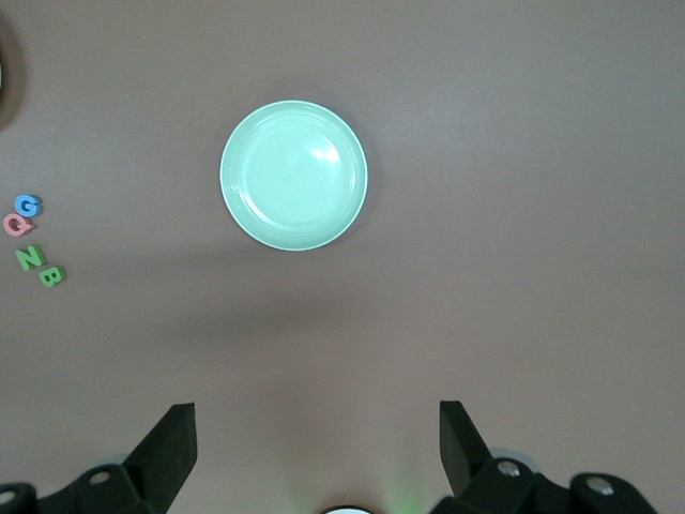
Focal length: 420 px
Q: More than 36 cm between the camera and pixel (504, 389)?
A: Yes
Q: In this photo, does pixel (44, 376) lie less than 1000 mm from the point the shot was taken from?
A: Yes
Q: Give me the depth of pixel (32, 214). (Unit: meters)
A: ~0.590 m
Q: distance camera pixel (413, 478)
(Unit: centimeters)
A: ~66.9 cm
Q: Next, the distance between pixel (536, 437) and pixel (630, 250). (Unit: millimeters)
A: ~320 mm
